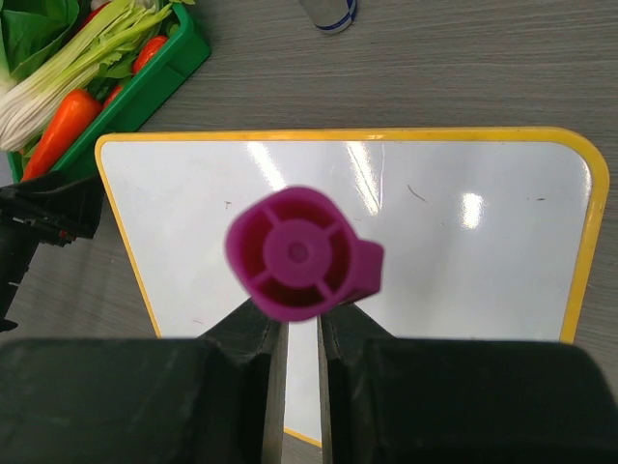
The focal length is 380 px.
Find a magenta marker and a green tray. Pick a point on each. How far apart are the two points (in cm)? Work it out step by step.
Magenta marker: at (301, 261), depth ≈ 6.6 cm
Green tray: at (185, 50), depth ≈ 47.4 cm
Offset in the image plane ≈ 28.1 cm
Depth offset = 47.4 − 6.6 = 40.8 cm
Straight-line distance = √(offset in the image plane² + depth offset²) = √(28.1² + 40.8²) = 49.5 cm
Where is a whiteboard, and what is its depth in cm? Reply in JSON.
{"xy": [484, 217], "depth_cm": 18.4}
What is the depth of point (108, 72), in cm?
48.5
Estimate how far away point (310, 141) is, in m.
0.209
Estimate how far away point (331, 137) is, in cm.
20.2
